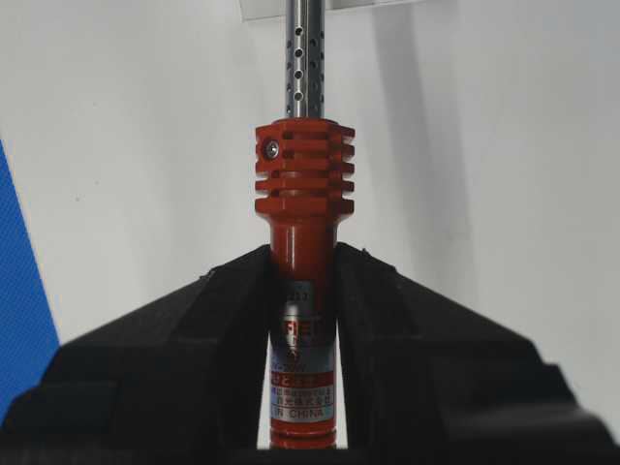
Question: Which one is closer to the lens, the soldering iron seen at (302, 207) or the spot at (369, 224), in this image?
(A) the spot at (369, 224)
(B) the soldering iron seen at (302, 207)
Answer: (B)

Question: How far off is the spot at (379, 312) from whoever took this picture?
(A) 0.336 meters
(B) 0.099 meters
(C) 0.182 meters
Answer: (B)

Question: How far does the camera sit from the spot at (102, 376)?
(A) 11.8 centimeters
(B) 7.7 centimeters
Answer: (B)

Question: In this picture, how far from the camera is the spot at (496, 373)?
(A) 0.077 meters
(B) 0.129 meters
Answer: (A)

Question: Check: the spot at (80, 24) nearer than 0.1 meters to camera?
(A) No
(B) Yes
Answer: (A)

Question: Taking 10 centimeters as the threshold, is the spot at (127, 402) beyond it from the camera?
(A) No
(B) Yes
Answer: (A)

